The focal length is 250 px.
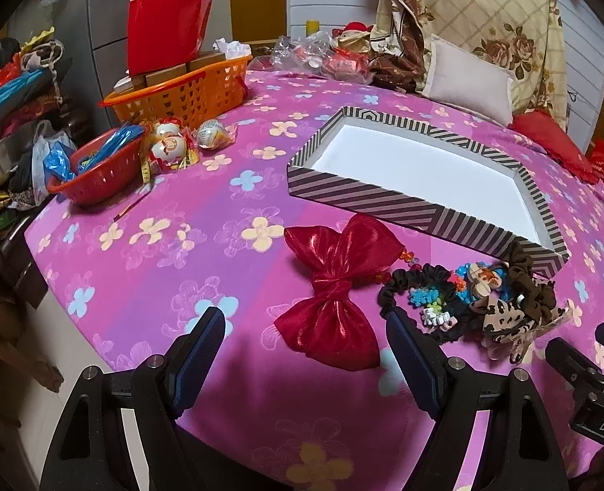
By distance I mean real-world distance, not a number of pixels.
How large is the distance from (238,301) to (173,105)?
0.346 meters

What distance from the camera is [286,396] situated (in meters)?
0.133

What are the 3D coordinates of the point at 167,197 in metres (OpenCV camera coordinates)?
(-0.164, -0.058, 0.268)

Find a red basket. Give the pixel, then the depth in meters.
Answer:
[102, 180], 0.237 meters

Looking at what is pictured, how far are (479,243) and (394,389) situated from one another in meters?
0.162

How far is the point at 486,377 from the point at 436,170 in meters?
0.311

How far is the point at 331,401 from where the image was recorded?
0.131m

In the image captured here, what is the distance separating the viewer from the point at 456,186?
0.915ft

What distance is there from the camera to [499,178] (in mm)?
305

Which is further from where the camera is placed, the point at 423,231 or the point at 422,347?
the point at 423,231

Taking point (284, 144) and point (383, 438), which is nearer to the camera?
point (383, 438)

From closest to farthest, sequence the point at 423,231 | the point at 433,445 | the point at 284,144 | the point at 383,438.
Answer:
the point at 433,445 → the point at 383,438 → the point at 423,231 → the point at 284,144

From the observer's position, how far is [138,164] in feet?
0.927

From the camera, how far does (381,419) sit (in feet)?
0.394

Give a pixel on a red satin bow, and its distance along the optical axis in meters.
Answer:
(337, 289), 0.159 meters

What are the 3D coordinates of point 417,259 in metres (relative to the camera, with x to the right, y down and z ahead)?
(0.101, 0.012, 0.200)

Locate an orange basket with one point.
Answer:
(187, 91)

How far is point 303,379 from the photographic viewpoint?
0.461 ft

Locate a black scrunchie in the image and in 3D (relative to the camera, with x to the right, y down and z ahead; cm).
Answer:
[402,285], at (7.3, 2.9, 16.9)

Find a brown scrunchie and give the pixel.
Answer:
(527, 277)

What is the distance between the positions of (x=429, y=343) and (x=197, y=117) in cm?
48.1

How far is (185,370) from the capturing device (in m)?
0.070
